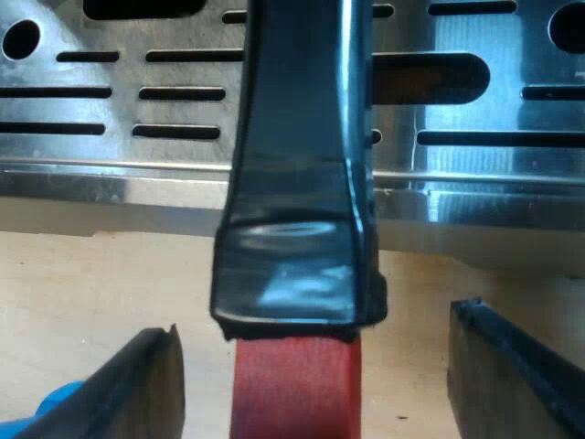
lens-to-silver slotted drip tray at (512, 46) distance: 18.8 cm.
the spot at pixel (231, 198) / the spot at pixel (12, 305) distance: 23.6 cm.
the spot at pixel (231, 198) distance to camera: 9.1 cm.
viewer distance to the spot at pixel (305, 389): 8.5 cm.
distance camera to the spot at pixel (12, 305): 28.2 cm.
